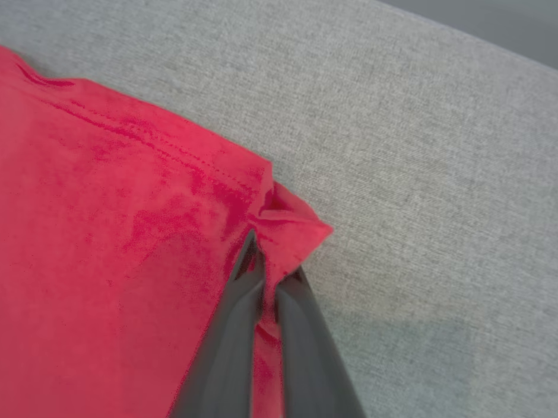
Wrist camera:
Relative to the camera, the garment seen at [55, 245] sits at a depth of 4.4 inches.
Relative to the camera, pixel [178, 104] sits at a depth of 4.7 inches.
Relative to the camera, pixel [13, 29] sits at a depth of 4.6 inches.
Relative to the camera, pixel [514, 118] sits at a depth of 5.4 inches.
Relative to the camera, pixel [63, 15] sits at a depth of 4.7 inches.
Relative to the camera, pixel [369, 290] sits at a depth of 4.8 inches.
